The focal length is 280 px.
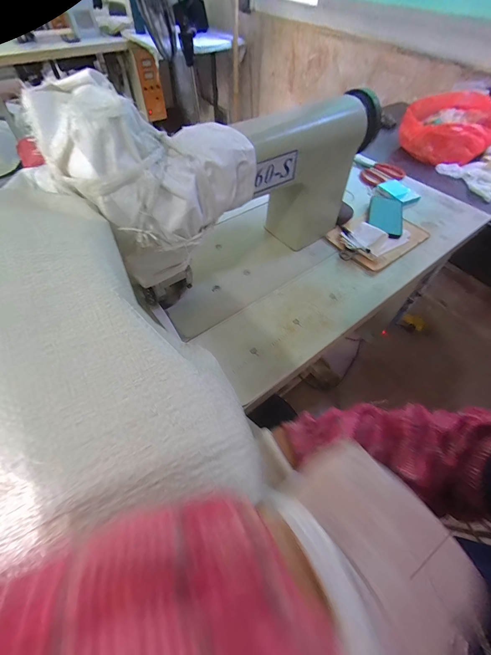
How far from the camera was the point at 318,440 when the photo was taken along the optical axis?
11.19 inches

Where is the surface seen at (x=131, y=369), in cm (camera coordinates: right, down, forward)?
(-6.8, 2.5, 16.9)

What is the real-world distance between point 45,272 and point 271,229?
52.3cm

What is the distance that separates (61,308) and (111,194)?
0.634 feet

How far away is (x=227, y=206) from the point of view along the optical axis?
41.7 centimetres

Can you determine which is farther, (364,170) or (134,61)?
(134,61)

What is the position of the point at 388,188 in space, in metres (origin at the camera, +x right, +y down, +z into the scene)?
(0.390, -0.378, 0.772)

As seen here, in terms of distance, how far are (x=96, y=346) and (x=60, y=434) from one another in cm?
5.3

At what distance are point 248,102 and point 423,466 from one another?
7.582 ft

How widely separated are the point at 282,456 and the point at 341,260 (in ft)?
1.507

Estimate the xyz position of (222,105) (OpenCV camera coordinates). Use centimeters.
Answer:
(-16.5, -158.5, 201.9)

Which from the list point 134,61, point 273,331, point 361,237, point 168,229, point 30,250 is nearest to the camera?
point 30,250

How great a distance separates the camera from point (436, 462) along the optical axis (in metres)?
0.269

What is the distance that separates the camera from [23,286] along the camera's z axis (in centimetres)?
18.6

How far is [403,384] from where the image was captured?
1137 mm

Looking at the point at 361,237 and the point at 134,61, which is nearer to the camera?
the point at 361,237

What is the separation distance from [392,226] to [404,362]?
25.20 inches

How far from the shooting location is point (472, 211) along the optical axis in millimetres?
739

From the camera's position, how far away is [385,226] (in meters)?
0.662

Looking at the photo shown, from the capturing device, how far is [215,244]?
627mm

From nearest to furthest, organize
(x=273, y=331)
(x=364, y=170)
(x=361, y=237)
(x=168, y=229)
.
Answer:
(x=168, y=229) < (x=273, y=331) < (x=361, y=237) < (x=364, y=170)

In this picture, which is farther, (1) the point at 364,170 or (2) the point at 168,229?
(1) the point at 364,170

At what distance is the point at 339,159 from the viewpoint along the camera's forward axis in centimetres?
53.9
